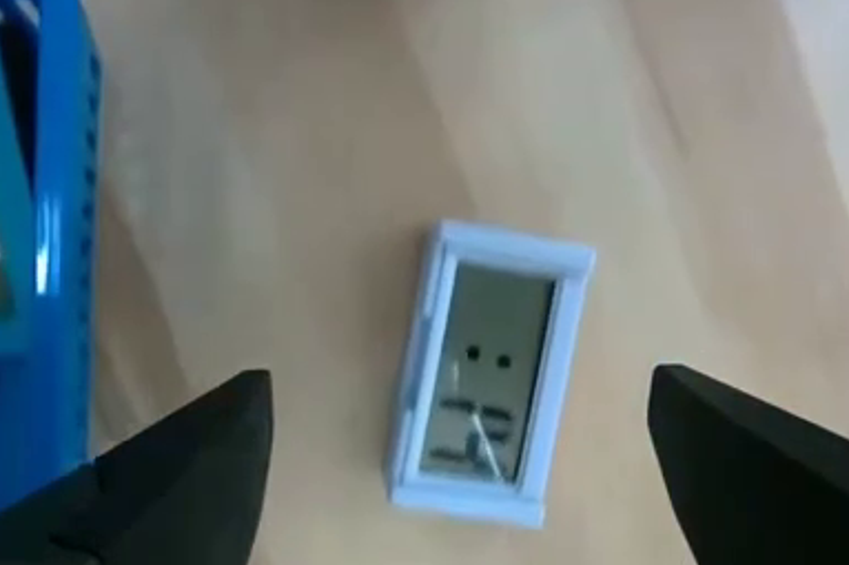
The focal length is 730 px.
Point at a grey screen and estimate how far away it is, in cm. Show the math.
Position in the image: (486, 373)
Endpoints: (467, 478), (506, 273)
Apparent span = √((506 - 467)² + (478 - 273)²) = 209 px
True span ≈ 4.8 cm
Distance = focal length · true span / apparent span = 730 · 4.8 / 209 = 16.8 cm
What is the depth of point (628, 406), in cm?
18.5
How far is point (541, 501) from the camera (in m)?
0.17
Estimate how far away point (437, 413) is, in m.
0.17
